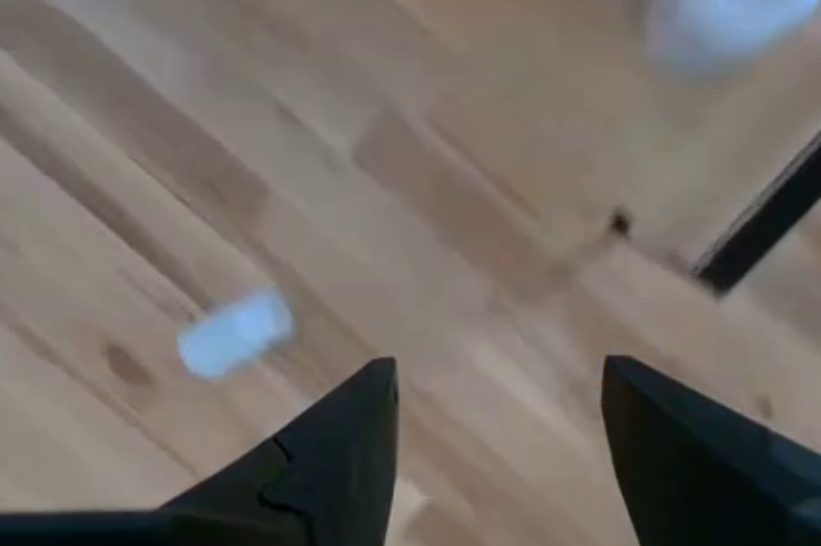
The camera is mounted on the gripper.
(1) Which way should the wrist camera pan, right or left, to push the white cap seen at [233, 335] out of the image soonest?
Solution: right
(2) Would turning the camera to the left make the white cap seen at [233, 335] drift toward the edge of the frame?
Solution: no
